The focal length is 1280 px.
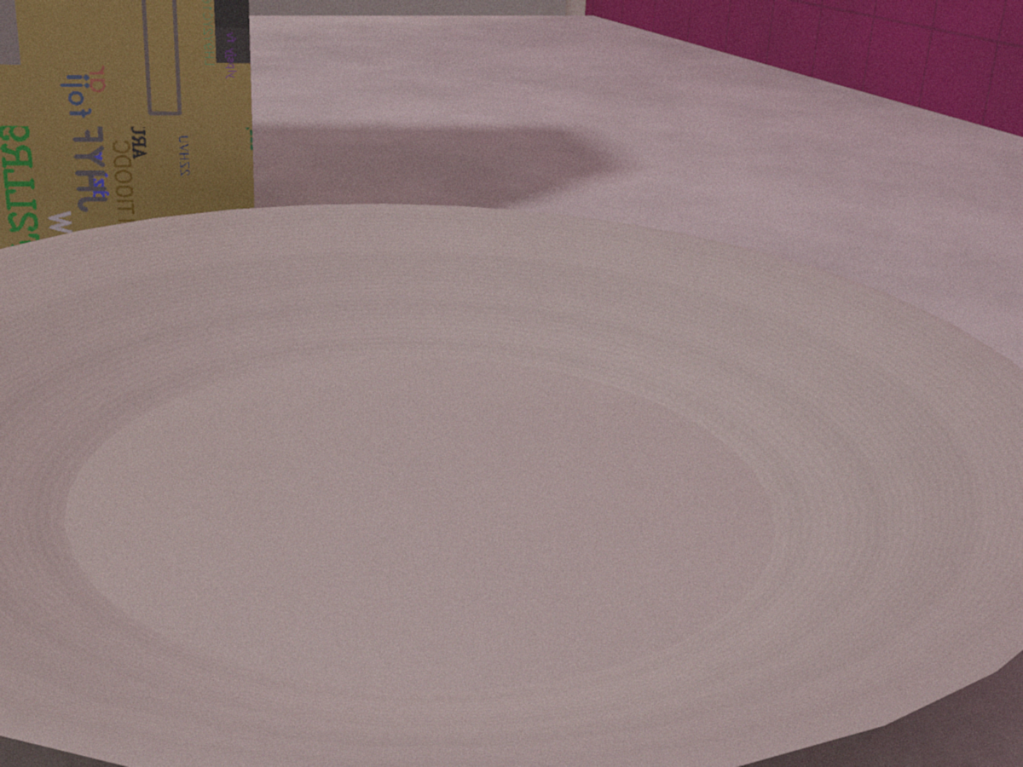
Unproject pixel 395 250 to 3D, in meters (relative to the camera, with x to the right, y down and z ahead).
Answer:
(-0.024, -0.028, 0.269)

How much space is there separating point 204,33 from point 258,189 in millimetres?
108

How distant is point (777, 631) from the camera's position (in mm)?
159

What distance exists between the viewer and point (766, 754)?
11.3 centimetres

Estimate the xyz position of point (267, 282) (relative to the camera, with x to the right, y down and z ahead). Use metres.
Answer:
(-0.049, -0.020, 0.256)

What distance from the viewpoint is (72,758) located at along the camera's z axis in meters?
0.143

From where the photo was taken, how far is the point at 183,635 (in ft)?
0.522

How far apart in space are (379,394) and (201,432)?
34mm

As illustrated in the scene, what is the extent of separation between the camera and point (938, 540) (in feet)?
0.557

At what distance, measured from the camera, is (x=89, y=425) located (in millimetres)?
210

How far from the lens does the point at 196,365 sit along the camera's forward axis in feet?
0.769

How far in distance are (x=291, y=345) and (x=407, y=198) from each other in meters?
0.140

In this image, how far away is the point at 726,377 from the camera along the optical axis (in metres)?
0.235

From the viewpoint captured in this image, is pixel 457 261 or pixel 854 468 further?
pixel 457 261

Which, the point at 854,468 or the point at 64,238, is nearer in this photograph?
the point at 854,468

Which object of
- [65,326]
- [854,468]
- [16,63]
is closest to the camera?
[854,468]

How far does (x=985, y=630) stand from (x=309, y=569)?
0.286 feet

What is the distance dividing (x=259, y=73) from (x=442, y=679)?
45.6 cm

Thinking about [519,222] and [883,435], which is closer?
[883,435]

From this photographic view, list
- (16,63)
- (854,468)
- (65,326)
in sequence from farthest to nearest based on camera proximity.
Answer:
(16,63), (65,326), (854,468)

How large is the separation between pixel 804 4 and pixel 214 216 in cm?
45.0

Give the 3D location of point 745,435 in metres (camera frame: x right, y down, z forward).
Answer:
(0.040, 0.009, 0.220)

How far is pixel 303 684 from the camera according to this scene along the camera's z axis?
0.150m
